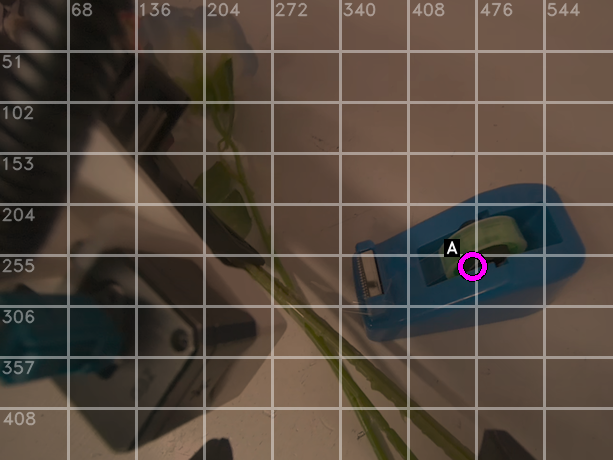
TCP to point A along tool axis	9.0cm
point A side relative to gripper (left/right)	right
